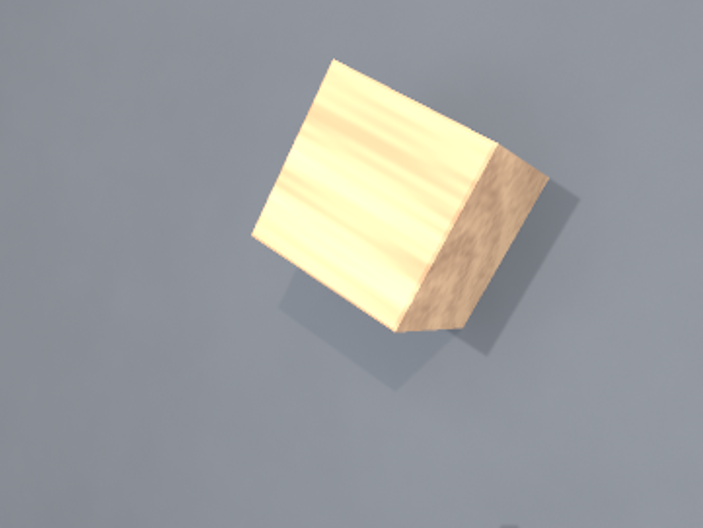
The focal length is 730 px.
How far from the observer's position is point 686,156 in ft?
0.692

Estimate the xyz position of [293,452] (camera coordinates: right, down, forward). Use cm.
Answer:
(-2.2, 7.0, 26.8)

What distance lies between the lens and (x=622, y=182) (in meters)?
0.219

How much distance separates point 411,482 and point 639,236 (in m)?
0.108

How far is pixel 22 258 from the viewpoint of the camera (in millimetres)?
343

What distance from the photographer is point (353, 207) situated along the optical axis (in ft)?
0.655

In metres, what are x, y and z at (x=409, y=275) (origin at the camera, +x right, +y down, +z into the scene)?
(0.015, 0.003, 0.191)

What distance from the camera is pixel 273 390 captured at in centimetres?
27.3

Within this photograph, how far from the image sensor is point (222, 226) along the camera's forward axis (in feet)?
0.946

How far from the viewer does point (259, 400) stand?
27.6 centimetres

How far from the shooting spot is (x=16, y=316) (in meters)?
0.343
